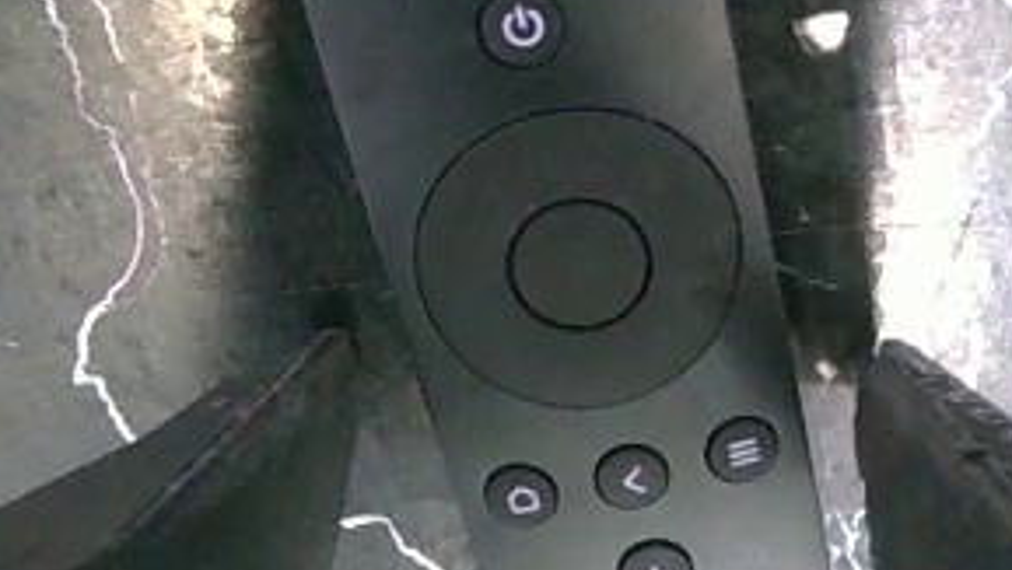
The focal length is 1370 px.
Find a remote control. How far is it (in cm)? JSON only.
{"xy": [530, 64], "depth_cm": 12.6}
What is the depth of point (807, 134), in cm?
14.4
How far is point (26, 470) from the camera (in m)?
0.155
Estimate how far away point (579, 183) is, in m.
0.130
